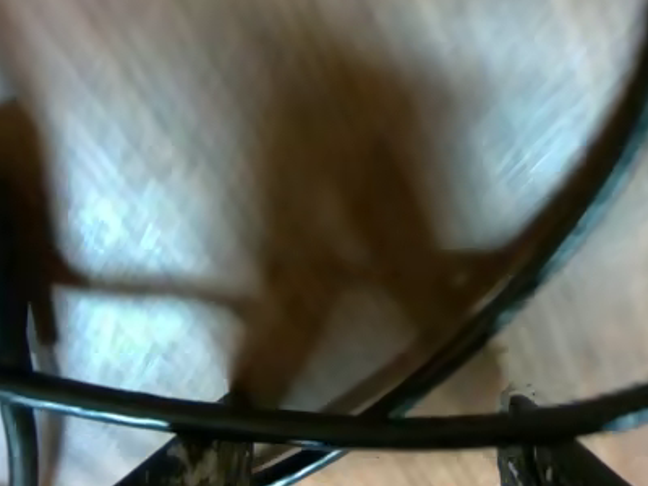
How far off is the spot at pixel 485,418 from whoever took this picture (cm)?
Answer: about 8.1cm
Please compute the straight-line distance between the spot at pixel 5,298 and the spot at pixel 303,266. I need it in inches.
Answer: about 1.7in
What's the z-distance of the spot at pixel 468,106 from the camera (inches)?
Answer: about 2.9in
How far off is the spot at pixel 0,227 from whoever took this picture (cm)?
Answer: about 8.0cm
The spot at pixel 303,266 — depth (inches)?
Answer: about 3.3in
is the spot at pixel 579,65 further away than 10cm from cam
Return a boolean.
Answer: false
